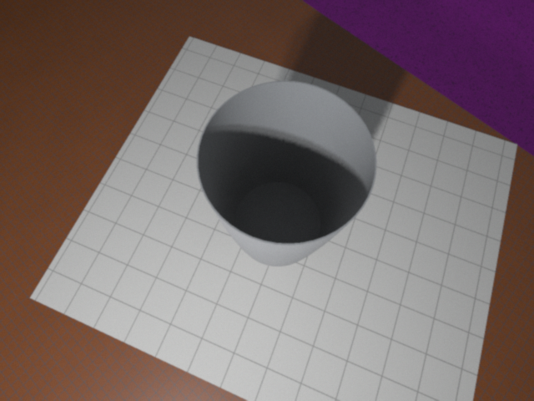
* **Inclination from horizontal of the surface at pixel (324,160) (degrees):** 88
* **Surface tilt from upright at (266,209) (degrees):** 90
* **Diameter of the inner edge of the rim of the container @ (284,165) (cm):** 12
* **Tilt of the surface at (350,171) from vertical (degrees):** 1
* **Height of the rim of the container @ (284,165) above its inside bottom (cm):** 18
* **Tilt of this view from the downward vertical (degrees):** 18
